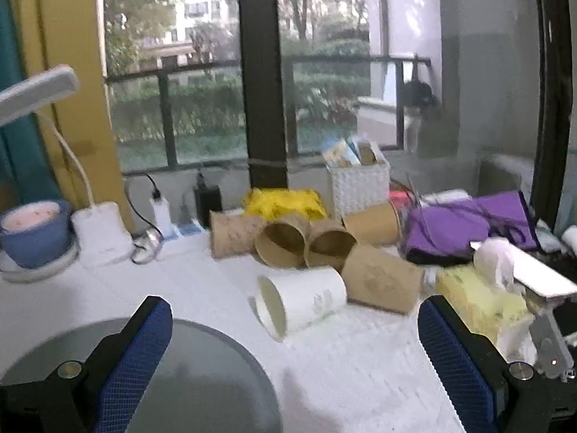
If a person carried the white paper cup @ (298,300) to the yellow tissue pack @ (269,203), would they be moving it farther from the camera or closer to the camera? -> farther
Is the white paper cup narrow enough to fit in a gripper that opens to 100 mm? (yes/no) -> yes
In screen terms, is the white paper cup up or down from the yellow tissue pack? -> down
